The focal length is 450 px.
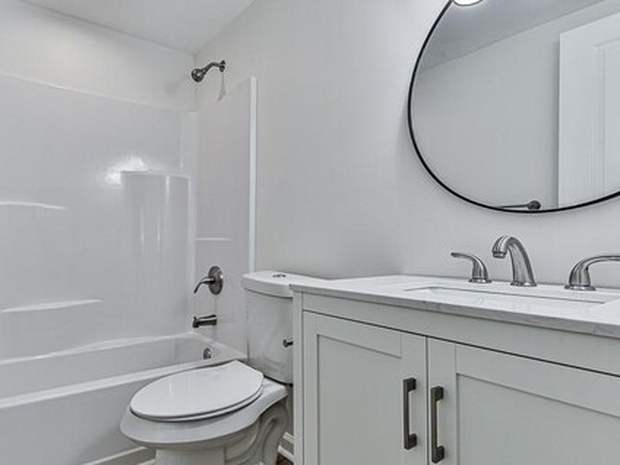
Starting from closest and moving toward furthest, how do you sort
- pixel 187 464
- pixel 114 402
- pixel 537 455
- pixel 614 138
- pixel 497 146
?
pixel 537 455 < pixel 614 138 < pixel 497 146 < pixel 187 464 < pixel 114 402

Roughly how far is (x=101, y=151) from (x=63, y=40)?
64cm

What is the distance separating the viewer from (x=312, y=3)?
1.93 m

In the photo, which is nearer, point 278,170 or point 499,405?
point 499,405

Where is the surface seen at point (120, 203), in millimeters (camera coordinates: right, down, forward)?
(-1124, -174, 2747)

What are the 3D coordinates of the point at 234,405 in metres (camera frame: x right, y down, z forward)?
(-0.25, 0.59, 1.56)

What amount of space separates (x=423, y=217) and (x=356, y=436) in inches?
27.5

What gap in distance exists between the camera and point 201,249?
288 centimetres

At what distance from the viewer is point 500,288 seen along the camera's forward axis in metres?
1.07

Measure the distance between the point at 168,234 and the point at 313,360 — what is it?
1996 millimetres

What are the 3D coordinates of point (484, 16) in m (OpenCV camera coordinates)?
(0.50, -0.62, 1.24)

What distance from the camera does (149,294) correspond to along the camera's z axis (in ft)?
9.24

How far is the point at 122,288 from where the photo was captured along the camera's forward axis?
107 inches

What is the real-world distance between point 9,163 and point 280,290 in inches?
67.7

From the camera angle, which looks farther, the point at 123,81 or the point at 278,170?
the point at 123,81

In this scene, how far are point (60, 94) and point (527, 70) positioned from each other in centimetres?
242

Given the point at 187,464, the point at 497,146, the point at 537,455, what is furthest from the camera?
the point at 187,464

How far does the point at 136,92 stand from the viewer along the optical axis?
2.85 metres

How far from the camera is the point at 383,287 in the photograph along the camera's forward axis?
1.11 meters

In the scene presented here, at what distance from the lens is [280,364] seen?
1801 millimetres

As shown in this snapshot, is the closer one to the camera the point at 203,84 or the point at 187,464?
the point at 187,464

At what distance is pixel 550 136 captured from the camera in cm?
110

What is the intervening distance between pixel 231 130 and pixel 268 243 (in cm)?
74
